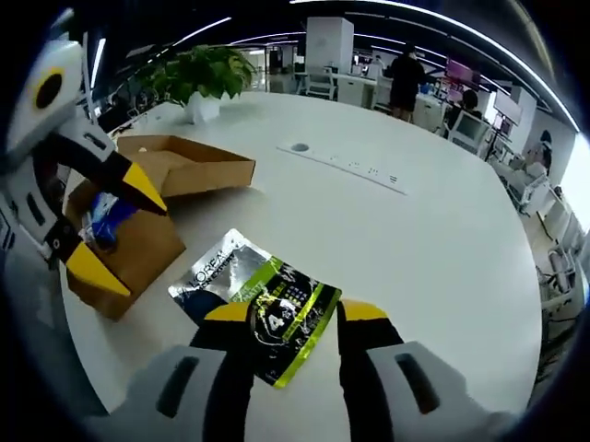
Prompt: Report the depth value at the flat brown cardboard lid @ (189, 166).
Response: 6.8 inches

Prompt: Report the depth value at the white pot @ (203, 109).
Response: 22.1 inches

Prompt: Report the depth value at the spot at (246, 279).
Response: 7.9 inches

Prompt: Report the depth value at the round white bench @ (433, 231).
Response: 10.0 inches

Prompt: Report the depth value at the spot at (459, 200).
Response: 12.3 inches

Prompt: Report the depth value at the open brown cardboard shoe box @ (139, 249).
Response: 6.2 inches

